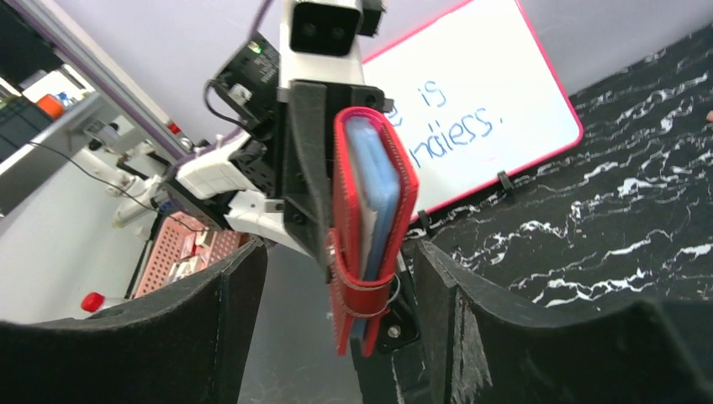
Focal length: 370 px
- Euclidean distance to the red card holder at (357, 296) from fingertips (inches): 0.8
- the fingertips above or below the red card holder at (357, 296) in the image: above
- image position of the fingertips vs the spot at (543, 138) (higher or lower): lower
